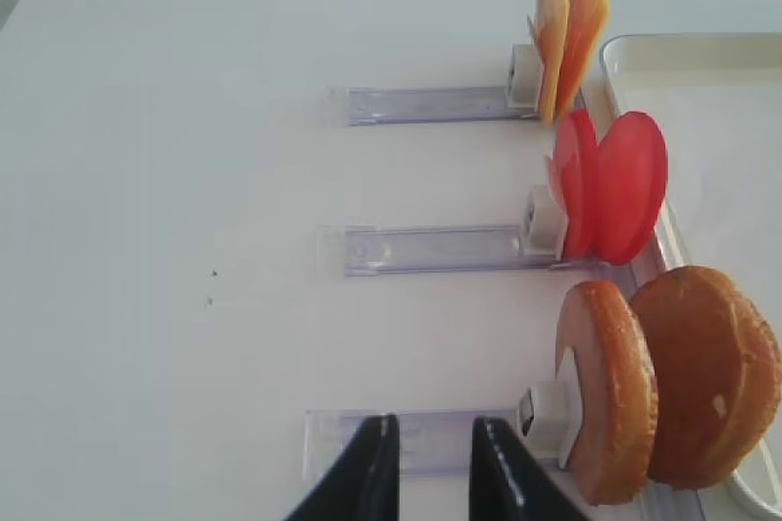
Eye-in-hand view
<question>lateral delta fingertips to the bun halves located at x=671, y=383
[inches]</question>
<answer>In the left-right direction, the bun halves located at x=671, y=383 is displaced from the claw by 4.1 inches to the right.</answer>
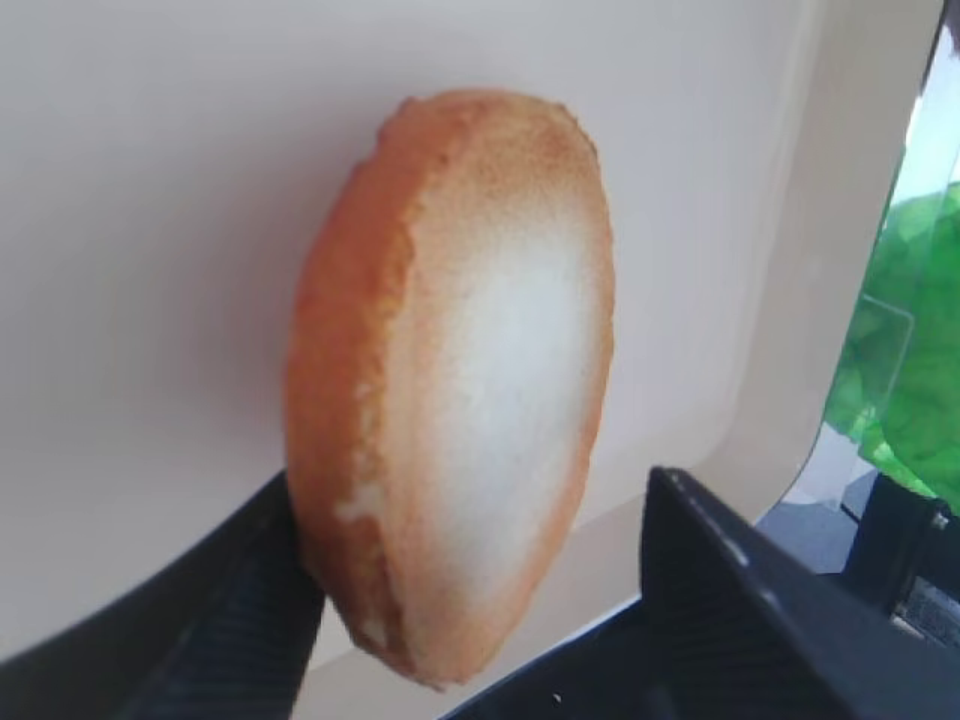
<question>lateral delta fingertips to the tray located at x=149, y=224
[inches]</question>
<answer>In the left-right direction, the tray located at x=149, y=224 is displaced from the claw by 2.1 inches to the left.</answer>
